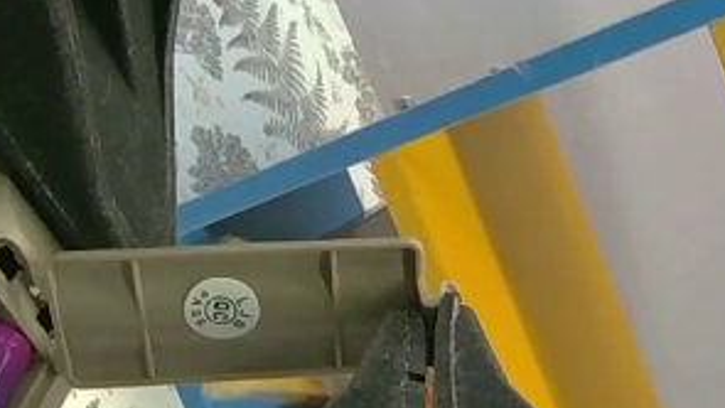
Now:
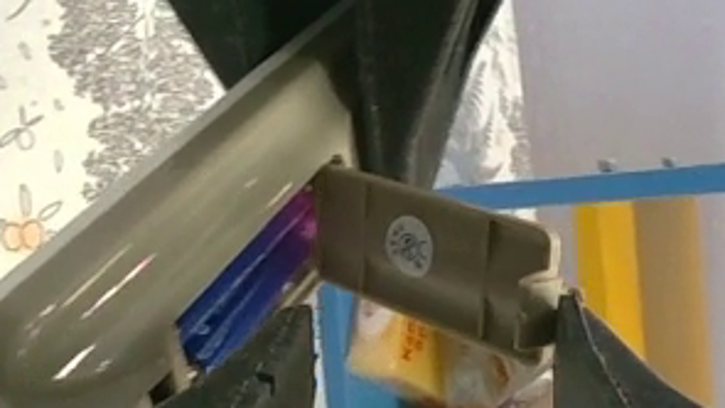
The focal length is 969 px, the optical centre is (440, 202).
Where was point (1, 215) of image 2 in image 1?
out of view
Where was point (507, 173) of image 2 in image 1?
[356, 128]
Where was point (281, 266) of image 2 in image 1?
moved
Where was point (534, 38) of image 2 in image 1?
out of view
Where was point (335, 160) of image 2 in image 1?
moved
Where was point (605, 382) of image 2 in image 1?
on the gripper
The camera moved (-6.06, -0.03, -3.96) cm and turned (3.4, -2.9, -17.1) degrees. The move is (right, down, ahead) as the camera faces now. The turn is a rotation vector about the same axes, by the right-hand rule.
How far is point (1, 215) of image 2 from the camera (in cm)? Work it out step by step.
In image 1: out of view, so can't triangulate
Depth by eye: about 30.6 cm
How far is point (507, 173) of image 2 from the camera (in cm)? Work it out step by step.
In image 1: (356, 128)
Lens distortion: small
With the camera's turn undone = (356, 128) rotated by (-3.4, 2.9, 17.1) degrees = (422, 171)
Disparity in x = 422 - 507 = -85 px
Pixels from centre = 422 - 440 = -18 px
Depth = (focal length * move right - pixels from centre * move ahead) / disparity = (969 * (-6.06) - (-18) * (-3.96)) / (-85) = (-5872.14 - 71.28) / (-85) = -5943.42 / (-85) = 69.9 cm
